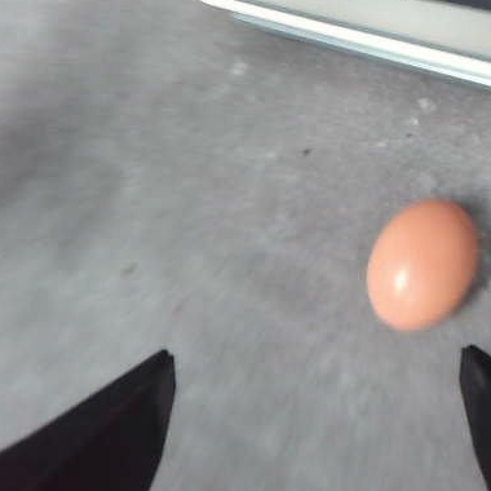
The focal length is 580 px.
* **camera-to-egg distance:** 24.0cm
